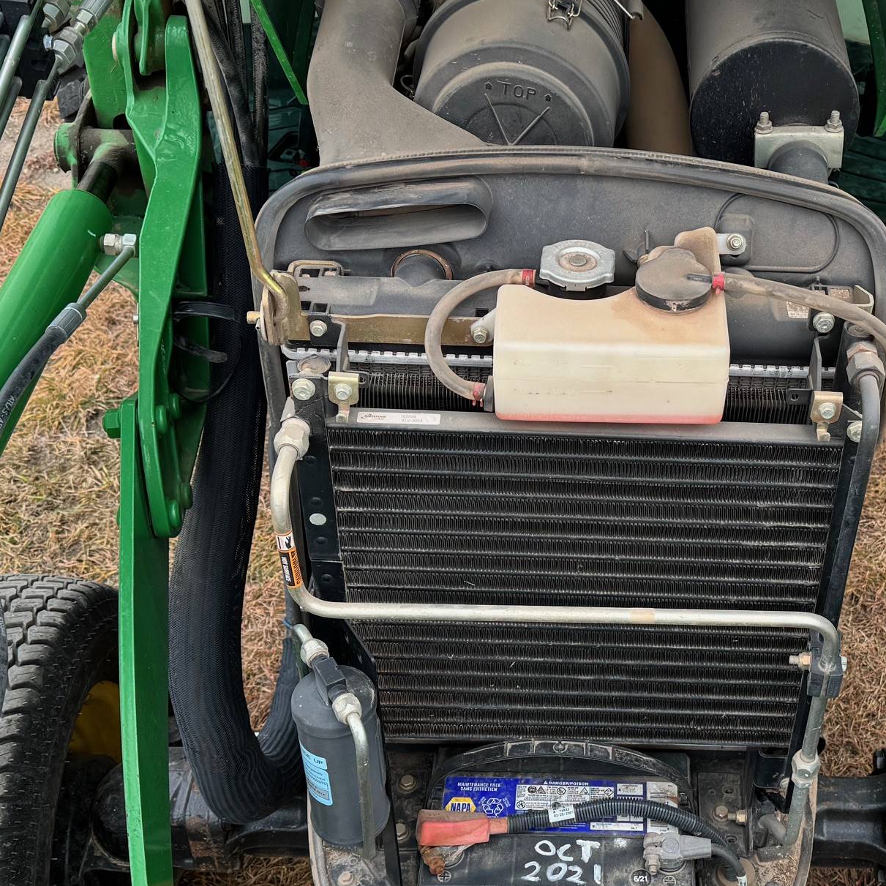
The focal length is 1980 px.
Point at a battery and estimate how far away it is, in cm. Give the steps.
Position in the image: (557, 852)
Edge pixels: (419, 871), (691, 867)
Size in the image = √((691 − 419)² + (871 − 867)²) = 272 px
Actual size ≈ 22.0 cm
Distance from the camera = focal length × actual size ÷ size in the image = 1980 × 22.0 ÷ 272 = 160.1 cm
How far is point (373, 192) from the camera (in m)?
1.379
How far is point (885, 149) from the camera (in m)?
1.962
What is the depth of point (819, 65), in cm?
164.9
